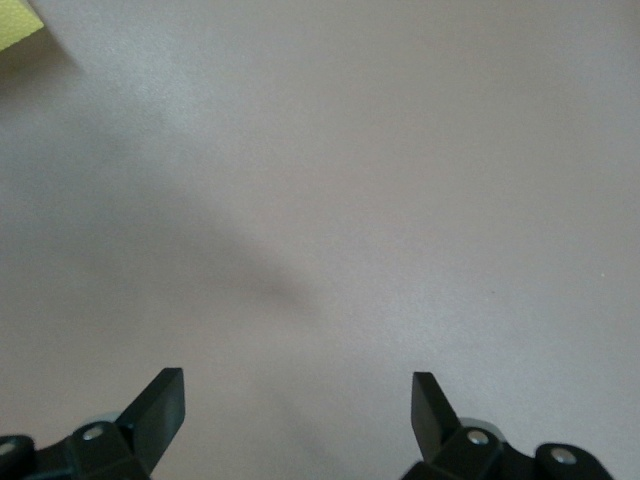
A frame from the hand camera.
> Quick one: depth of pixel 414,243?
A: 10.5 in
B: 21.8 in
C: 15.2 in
A: 10.5 in
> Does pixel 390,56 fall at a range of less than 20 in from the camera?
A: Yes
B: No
A: Yes
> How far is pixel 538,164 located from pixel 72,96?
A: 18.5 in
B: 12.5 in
B: 12.5 in
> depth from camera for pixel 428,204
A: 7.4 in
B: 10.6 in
B: 10.6 in
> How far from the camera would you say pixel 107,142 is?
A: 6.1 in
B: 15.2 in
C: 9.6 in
C: 9.6 in
